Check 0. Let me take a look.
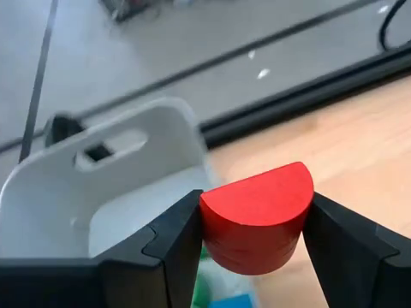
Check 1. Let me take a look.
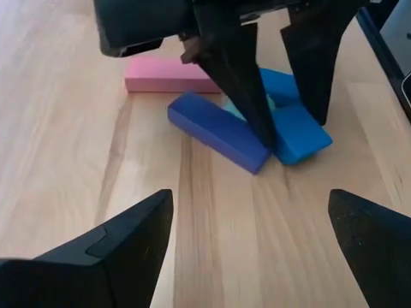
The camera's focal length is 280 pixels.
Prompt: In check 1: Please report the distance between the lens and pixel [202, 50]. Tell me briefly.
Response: I'd estimate 15.0 cm.

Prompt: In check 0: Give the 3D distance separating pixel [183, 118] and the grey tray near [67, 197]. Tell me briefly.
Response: Around 11.6 cm, point to point.

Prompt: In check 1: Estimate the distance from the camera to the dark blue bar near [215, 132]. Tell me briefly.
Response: The dark blue bar near [215, 132] sits about 18.9 cm away.

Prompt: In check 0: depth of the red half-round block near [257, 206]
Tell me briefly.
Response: About 8.5 cm from the camera.

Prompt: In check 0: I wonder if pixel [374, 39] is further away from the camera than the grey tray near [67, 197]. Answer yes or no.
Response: Yes.

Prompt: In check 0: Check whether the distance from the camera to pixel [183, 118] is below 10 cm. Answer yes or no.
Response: No.

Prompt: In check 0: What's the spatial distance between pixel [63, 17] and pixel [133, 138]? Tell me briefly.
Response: It's about 291.0 cm.

